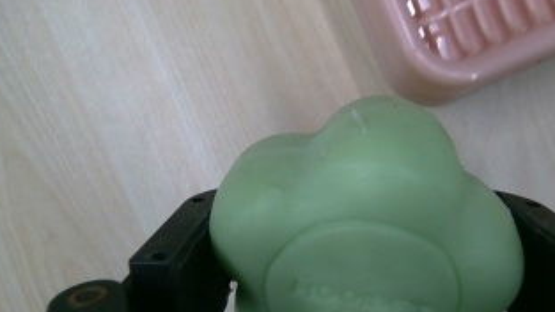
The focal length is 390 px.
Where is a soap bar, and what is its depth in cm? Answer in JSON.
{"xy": [366, 240], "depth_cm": 6.4}
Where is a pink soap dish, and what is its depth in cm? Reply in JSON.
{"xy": [460, 27], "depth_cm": 12.9}
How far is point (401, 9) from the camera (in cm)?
11.6
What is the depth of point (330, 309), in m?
0.07
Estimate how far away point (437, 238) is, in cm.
6.5
